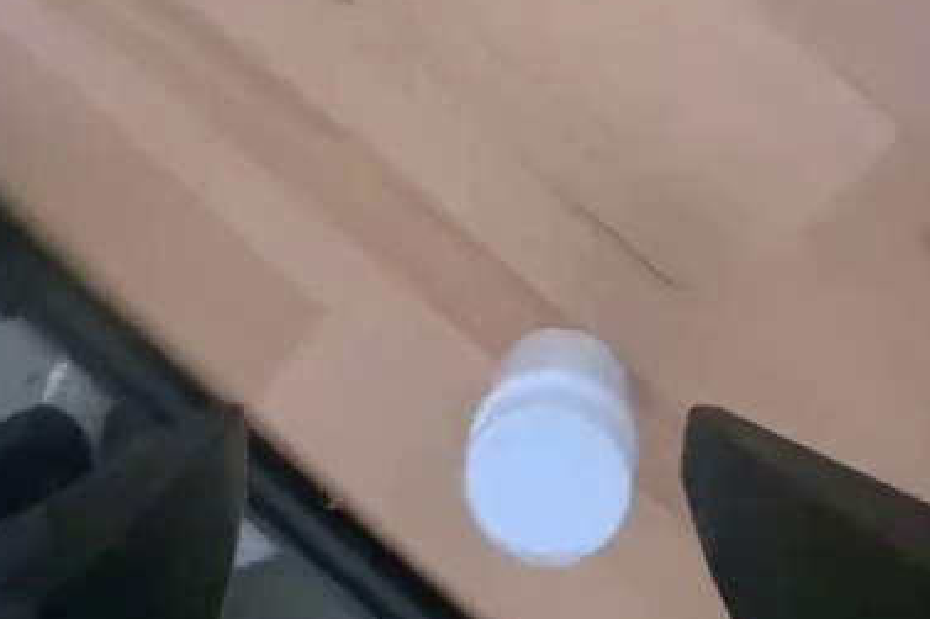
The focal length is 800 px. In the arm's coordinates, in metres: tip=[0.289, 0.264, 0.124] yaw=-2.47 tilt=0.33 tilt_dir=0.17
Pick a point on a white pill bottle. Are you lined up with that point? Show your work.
White pill bottle: at (553, 437)
Where the gripper would land: (566, 275)
Offset right in the picture ≈ 0.004 m
Offset up in the picture ≈ -0.025 m
Picture right, in the arm's axes = (cos(yaw), sin(yaw)) = (cos(-2.47), sin(-2.47)) = (-0.783, -0.622)
Picture up, in the arm's axes = (-sin(yaw), cos(yaw)) = (0.622, -0.783)
Move = offset right * picture right + offset up * picture up = 0.004 * (-0.783, -0.622) + (-0.025) * (0.622, -0.783) = (-0.019, 0.017) m
New position = tip + move = (0.289, 0.264) + (-0.019, 0.017) = (0.270, 0.281) m
Distance to move = sqrt((-0.019)^2 + 0.017^2) = 0.025 m
Lined up (within 0.02 m)? 0.025 >= 0.02, so no
